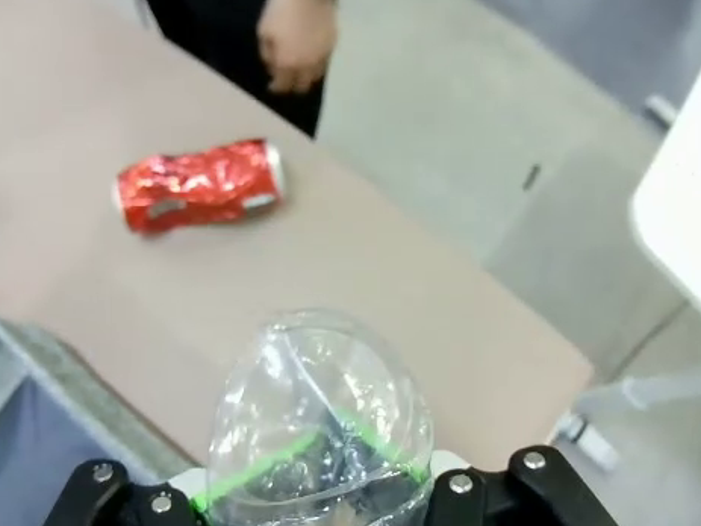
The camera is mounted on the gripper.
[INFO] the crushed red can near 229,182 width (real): 6 cm.
